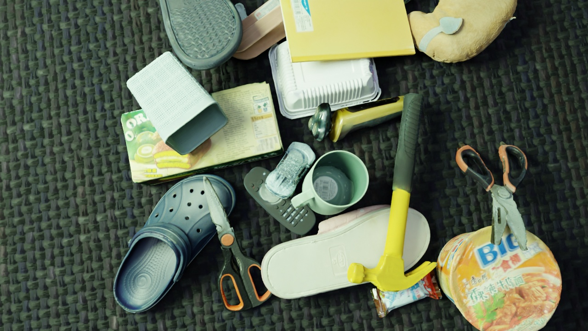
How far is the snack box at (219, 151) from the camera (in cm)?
68.0
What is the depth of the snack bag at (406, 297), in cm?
66.3
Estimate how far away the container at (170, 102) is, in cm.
61.0
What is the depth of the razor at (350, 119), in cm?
68.2
